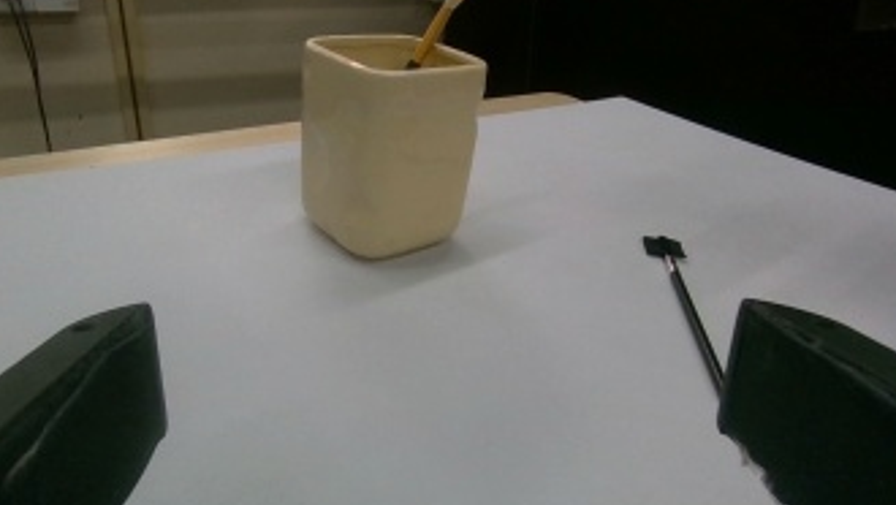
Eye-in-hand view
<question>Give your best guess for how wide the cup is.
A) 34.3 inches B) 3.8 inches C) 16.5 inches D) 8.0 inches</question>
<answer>B)</answer>
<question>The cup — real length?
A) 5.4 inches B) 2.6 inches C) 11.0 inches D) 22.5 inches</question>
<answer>A)</answer>
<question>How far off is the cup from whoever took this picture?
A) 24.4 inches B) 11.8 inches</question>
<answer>B)</answer>
